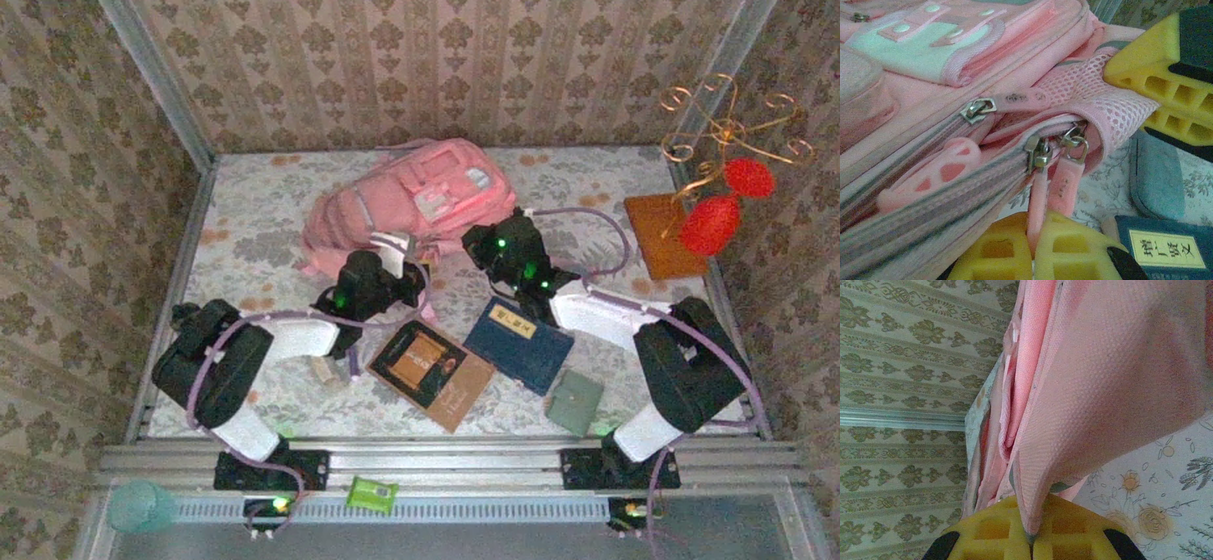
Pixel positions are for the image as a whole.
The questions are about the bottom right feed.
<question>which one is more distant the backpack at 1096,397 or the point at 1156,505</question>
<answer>The point at 1156,505.</answer>
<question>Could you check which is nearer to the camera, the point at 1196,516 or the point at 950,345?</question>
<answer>The point at 1196,516.</answer>
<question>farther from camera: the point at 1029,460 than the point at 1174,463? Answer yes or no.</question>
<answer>No.</answer>
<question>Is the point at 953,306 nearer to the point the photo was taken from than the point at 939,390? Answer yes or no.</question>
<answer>Yes.</answer>
